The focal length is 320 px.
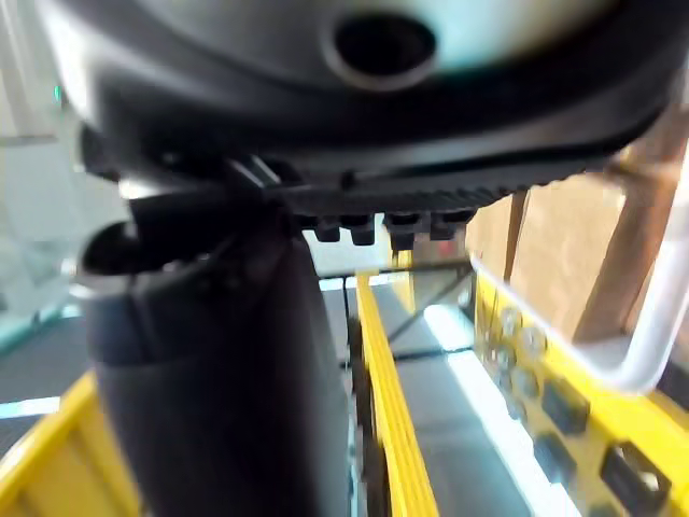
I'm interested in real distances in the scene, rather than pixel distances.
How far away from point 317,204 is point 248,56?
0.032m

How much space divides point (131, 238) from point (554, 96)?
72 mm

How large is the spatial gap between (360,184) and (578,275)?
371mm

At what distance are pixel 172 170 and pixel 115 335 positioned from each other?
0.096 ft

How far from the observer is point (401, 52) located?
1.83 inches

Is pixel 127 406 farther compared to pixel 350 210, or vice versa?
pixel 350 210

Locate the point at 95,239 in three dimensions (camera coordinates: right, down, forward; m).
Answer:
(-0.043, -0.004, 0.054)

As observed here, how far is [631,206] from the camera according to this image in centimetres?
28.0

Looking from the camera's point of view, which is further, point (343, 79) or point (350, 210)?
point (350, 210)

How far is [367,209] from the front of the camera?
0.079 meters

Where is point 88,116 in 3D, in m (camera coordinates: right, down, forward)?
(-0.043, -0.024, 0.053)

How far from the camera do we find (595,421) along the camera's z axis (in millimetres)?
721

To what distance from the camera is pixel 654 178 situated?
0.864 feet

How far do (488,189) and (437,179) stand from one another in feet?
0.038

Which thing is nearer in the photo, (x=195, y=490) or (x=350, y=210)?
(x=195, y=490)

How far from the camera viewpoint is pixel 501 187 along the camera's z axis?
0.214 ft

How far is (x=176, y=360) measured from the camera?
4.7 centimetres

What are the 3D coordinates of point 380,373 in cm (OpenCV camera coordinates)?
(5.6, 20.8, 62.1)

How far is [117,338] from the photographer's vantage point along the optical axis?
4.6 cm

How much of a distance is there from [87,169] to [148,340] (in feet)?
0.132

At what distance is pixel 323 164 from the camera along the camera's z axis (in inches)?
2.27
